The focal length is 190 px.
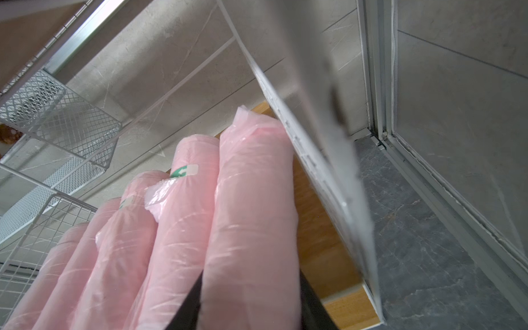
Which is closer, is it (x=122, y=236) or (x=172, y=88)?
(x=122, y=236)

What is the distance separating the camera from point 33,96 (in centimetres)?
25.7

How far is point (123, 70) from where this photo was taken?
292 mm

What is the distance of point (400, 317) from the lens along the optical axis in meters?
0.266

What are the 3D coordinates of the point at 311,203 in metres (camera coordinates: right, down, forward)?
(0.031, 0.024, 0.129)

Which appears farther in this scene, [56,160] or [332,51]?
[56,160]

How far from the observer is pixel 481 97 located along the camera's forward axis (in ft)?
0.763

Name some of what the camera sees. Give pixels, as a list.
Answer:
- end pink roll [251,199]

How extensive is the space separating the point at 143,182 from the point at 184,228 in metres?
0.098

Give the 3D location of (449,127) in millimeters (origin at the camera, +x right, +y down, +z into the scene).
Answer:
(271, -52, 296)

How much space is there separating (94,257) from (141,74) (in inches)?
10.36

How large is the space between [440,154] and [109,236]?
47.0 centimetres

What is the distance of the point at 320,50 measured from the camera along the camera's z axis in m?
0.322

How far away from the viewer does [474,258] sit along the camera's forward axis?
266mm

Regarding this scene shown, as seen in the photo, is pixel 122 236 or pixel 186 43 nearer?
pixel 122 236

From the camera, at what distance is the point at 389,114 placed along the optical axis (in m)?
0.405

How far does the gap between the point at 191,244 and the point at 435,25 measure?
34.1 cm

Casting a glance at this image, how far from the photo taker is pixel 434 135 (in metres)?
0.332
